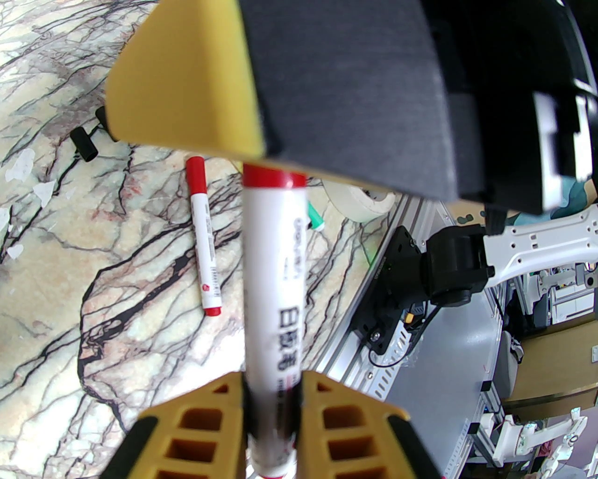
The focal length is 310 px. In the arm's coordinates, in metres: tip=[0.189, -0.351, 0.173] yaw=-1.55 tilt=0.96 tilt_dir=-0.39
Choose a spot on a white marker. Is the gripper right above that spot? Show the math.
White marker: pixel (274, 280)
Going straight down, the gripper lands at: (153, 354)
Offset right in the image ≈ -0.013 m (measured parallel to the ground, though from here the point appears right of the landing spot)
Offset up in the image ≈ 0.023 m
Image right, in the arm's axes = (cos(yaw), sin(yaw)) = (cos(-1.55), sin(-1.55)) = (0.021, -1.000)
Image up, in the arm's axes = (-sin(yaw), cos(yaw)) = (1.000, 0.021)
Move = offset right × image right + offset up × image up = -0.013 × (0.021, -1.000) + 0.023 × (1.000, 0.021) = (0.023, 0.013) m
New position = tip + move = (0.189, -0.351) + (0.023, 0.013) = (0.212, -0.338) m
Distance to move = √(0.023² + 0.013²) = 0.026 m
Lined up (within 0.02 m)? 0.026 ≥ 0.02, so no
